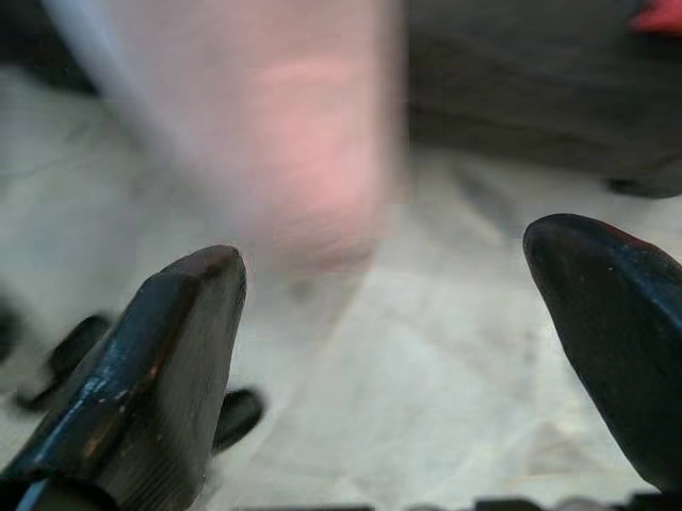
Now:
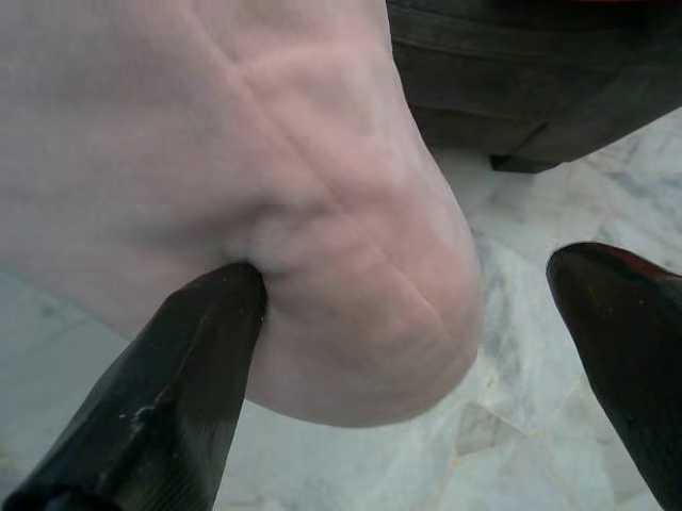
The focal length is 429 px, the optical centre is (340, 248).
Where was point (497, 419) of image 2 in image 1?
[574, 447]
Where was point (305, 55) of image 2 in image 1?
moved
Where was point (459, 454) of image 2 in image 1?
[530, 472]
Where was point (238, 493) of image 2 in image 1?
[319, 461]
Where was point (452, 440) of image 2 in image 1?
[524, 456]
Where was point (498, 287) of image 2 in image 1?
hidden
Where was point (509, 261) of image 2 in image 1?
hidden
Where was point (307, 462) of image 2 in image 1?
[382, 448]
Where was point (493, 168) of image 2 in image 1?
[609, 191]
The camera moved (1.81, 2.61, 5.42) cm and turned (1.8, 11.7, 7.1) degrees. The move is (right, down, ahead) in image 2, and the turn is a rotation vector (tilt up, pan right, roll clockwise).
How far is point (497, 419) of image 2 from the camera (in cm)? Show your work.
Match in image 1: (574, 447)
Lens distortion: small
Corrected for the turn = (574, 447) rotated by (-1.8, -11.7, -7.1) degrees = (494, 422)
Parallax in x = 494 − 497 = -3 px, too small to triangulate
Depth by eye ≈ 76.1 cm
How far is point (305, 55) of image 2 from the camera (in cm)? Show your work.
Match in image 1: it moved, so can't triangulate
Depth by eye ≈ 7.4 cm
